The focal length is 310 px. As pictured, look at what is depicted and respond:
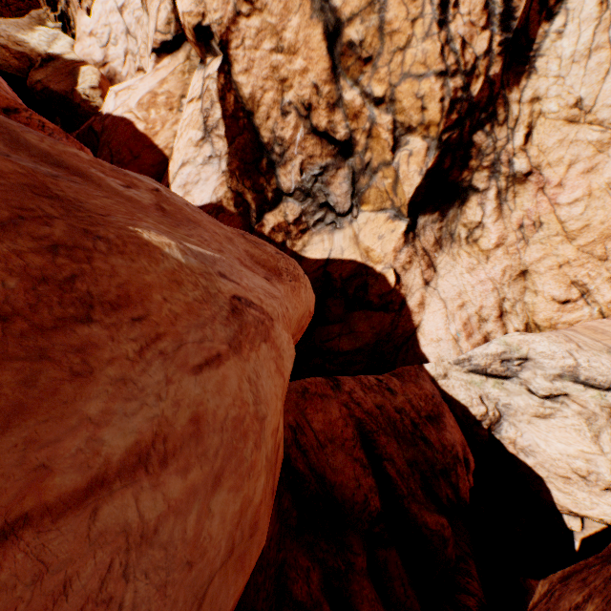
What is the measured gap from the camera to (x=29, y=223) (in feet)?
6.63

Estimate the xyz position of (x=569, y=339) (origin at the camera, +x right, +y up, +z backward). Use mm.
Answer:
(9775, -1255, -11312)

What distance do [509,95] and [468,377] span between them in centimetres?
1199

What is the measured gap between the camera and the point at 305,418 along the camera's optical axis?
927 cm

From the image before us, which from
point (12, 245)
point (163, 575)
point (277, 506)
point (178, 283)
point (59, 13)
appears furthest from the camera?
point (59, 13)

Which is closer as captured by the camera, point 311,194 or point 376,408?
point 376,408

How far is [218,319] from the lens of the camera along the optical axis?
2.77 m

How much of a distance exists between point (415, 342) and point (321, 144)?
10919mm

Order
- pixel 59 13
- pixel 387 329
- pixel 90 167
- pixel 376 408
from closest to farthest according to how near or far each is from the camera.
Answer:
pixel 90 167
pixel 376 408
pixel 387 329
pixel 59 13

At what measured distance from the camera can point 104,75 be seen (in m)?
30.3

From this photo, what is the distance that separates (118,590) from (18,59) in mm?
48800

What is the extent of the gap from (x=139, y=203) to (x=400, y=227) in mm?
13192

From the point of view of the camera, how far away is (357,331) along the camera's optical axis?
545 inches

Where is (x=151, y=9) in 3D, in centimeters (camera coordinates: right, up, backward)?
(-947, 1821, -1877)

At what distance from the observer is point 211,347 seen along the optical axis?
8.27 feet

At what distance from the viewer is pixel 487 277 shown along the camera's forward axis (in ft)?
46.4

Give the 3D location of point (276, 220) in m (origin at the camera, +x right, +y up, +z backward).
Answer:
(-1.62, 4.75, -16.98)

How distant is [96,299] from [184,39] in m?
24.1

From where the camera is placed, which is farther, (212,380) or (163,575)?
(212,380)

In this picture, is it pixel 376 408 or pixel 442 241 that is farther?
pixel 442 241

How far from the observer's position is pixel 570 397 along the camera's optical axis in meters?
10.8

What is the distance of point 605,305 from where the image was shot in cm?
1351

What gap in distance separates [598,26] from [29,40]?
4728cm
